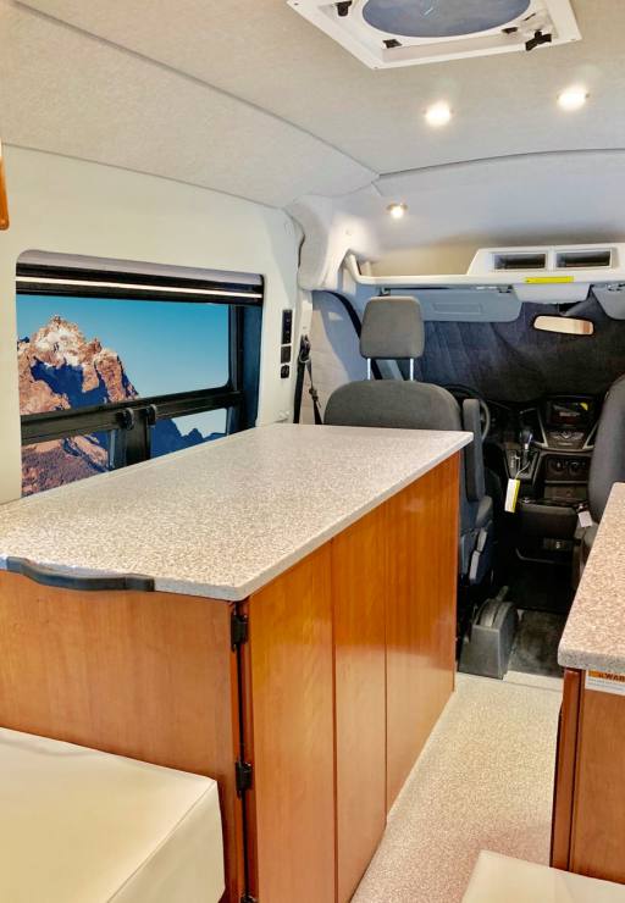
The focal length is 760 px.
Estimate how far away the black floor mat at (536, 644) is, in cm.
355.9
